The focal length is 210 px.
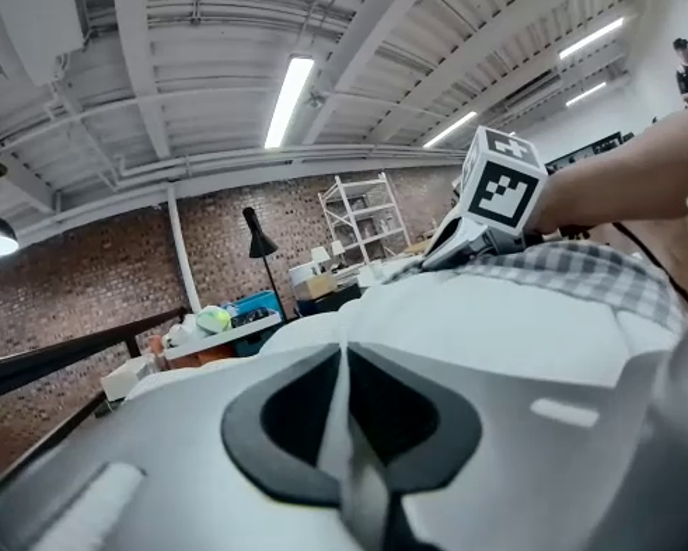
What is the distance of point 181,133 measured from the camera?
5.957ft

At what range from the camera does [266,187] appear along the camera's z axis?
286.5cm

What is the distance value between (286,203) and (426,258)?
3.059 meters

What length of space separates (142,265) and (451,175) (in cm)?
684.1

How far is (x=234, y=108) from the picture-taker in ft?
5.959

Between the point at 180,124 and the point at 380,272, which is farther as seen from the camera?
the point at 180,124

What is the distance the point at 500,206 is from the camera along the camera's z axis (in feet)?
0.549

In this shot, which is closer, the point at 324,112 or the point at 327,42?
the point at 327,42

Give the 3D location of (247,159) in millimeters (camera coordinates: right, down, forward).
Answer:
(-1304, -1526, 2411)

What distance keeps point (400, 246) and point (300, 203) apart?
201.2 centimetres

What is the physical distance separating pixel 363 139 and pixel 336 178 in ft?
5.456

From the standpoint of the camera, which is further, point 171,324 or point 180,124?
point 171,324

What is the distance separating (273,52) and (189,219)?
221.0cm

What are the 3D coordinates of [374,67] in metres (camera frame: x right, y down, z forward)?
(0.403, -2.510, 1.854)

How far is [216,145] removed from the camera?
230.1 centimetres

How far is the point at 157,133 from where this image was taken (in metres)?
1.398

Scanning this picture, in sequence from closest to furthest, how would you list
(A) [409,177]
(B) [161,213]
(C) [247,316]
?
(C) [247,316]
(B) [161,213]
(A) [409,177]

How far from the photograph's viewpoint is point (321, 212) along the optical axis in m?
3.266

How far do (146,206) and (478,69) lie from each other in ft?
17.648

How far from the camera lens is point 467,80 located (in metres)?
2.381

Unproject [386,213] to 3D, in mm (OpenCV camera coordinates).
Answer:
(734, -1054, 3522)

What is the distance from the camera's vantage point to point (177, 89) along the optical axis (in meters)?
1.215

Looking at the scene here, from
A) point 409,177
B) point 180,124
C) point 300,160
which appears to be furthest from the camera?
point 409,177
